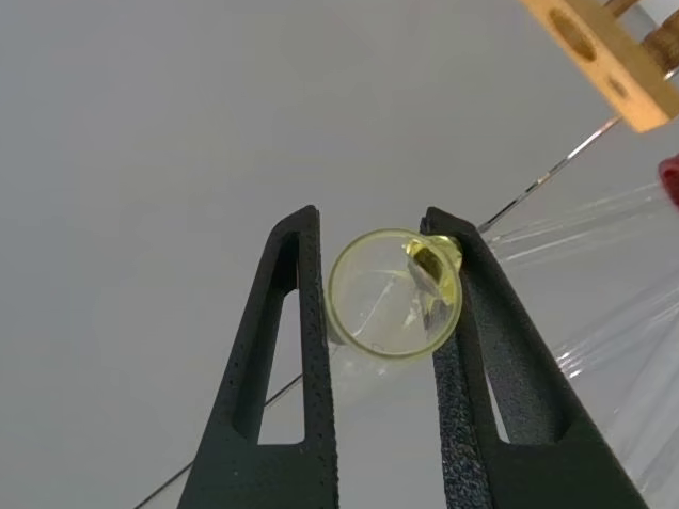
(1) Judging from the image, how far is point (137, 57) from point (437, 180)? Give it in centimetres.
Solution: 22.1 cm.
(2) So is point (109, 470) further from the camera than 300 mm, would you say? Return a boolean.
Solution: True
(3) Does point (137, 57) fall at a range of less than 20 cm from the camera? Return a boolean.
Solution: False
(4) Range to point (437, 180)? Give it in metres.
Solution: 0.452 m.
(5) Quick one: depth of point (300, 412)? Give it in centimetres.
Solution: 47.9 cm.
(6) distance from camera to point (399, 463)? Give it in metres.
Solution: 0.476 m.
